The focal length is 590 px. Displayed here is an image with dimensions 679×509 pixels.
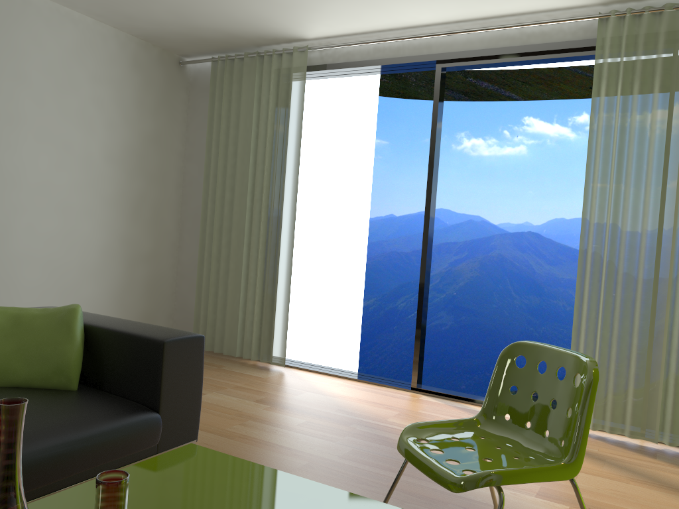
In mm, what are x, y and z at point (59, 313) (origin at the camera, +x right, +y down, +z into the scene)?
(-1208, 253, 2536)

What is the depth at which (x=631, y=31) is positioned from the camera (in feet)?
11.6

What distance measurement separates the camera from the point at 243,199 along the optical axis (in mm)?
4971

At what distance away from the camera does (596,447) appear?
336 cm

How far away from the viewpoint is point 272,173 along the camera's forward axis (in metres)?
4.86

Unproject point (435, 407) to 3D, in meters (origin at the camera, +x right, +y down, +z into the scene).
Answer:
(0.65, 1.03, 3.95)

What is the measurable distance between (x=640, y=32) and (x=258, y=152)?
2860 mm

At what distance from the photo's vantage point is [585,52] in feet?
12.5

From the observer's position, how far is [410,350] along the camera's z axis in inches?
414

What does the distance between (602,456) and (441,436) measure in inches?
65.0

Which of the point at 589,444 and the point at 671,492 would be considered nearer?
the point at 671,492

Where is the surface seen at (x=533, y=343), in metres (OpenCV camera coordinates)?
(0.70, 0.32, 2.12)

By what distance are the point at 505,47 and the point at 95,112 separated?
123 inches

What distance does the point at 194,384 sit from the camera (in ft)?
8.33

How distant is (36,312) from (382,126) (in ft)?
28.0

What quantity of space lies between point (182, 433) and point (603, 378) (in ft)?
8.32

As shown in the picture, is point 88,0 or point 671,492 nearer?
point 671,492

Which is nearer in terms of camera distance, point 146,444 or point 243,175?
point 146,444

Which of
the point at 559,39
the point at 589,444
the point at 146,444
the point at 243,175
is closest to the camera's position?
the point at 146,444

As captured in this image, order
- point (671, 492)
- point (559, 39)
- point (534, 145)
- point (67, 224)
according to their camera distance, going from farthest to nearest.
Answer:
1. point (534, 145)
2. point (67, 224)
3. point (559, 39)
4. point (671, 492)

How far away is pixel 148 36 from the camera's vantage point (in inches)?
190

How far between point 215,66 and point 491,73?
641 cm

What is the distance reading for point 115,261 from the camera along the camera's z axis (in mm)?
4879
